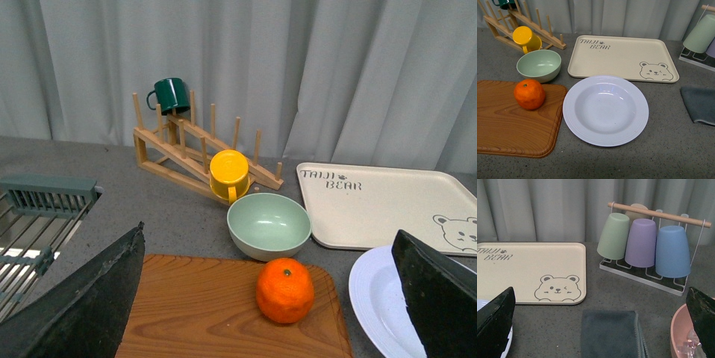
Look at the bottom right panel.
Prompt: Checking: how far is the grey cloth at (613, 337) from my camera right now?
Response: roughly 0.402 metres

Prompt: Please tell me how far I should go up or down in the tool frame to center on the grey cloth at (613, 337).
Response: down by 0.286 metres

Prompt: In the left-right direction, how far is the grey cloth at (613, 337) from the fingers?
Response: right by 0.056 metres

